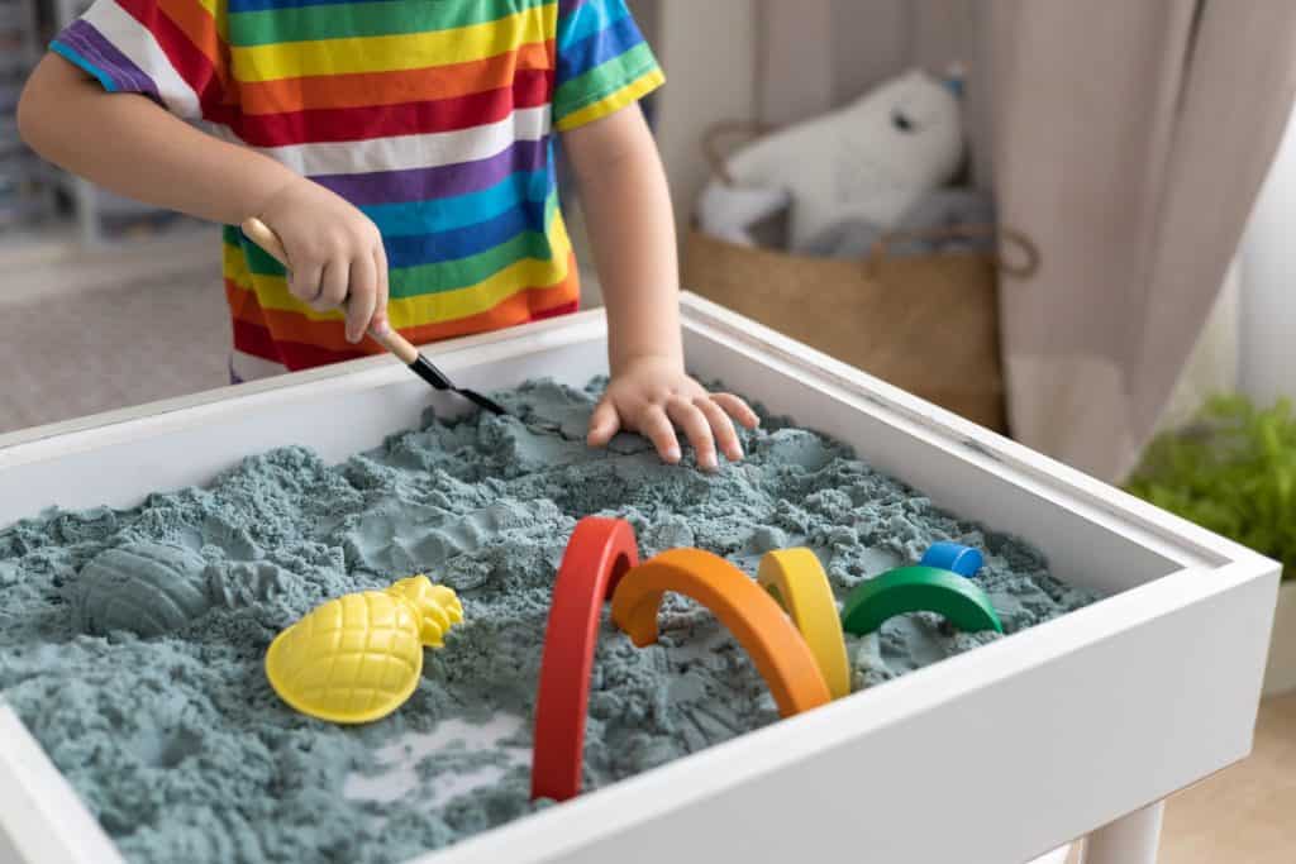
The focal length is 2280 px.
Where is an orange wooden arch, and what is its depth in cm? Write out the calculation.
Location: (732, 611)
Endpoints: (635, 568), (829, 695)
Span in pixels = √((829 − 635)² + (695 − 568)²) = 232 px
Real span ≈ 11.2 cm
Depth = focal length × real span / span in pixels = 2280 × 11.2 / 232 = 110.1 cm
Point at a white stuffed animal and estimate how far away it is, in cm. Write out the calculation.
Location: (844, 163)
Endpoints: (701, 220), (958, 119)
Span in pixels = √((958 − 701)² + (220 − 119)²) = 276 px
Real span ≈ 33.6 cm
Depth = focal length × real span / span in pixels = 2280 × 33.6 / 276 = 277.6 cm
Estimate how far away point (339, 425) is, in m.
1.392
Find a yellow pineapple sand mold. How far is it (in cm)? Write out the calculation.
Location: (362, 650)
Endpoints: (279, 695), (457, 598)
Span in pixels = √((457 − 279)² + (695 − 598)²) = 203 px
Real span ≈ 9.9 cm
Depth = focal length × real span / span in pixels = 2280 × 9.9 / 203 = 111.2 cm
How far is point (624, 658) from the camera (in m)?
1.135
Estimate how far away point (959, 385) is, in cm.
268.2
